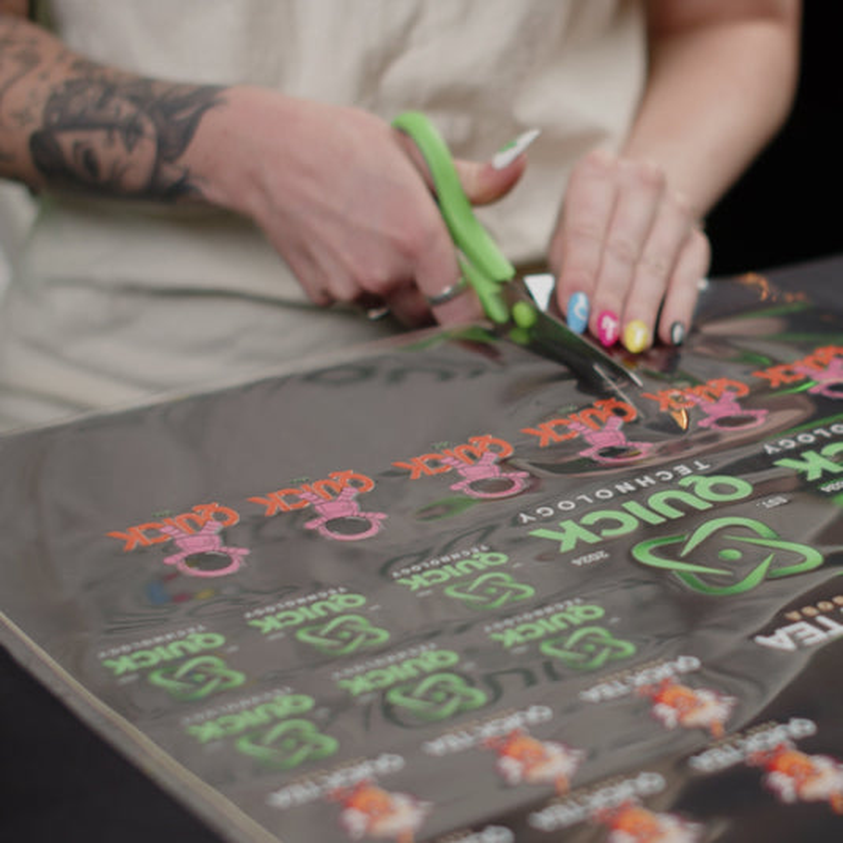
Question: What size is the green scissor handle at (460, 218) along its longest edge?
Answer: 4.0 inches.

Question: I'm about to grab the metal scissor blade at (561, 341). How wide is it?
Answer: 0.6 inches.

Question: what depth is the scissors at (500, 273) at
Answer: 28.9 inches.

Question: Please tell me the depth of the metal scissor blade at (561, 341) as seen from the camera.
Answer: 27.8 inches.

